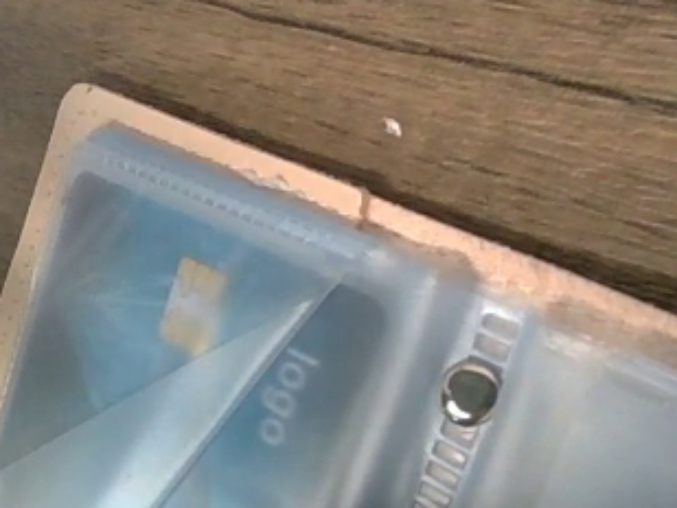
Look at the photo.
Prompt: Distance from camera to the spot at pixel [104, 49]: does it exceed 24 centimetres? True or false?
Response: false

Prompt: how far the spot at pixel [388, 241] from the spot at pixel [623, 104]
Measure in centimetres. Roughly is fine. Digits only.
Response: 3

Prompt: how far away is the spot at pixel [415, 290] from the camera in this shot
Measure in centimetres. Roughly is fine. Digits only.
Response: 9

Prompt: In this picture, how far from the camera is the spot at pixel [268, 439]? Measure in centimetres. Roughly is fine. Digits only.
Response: 10

